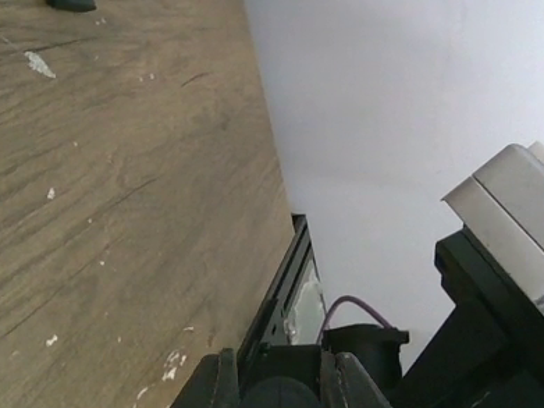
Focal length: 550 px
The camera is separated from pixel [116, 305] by 34 centimetres.
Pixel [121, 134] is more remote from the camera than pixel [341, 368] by 29 centimetres.
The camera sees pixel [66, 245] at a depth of 30 centimetres.
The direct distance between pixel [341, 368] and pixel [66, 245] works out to 25 centimetres.
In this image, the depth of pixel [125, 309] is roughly 35 centimetres.
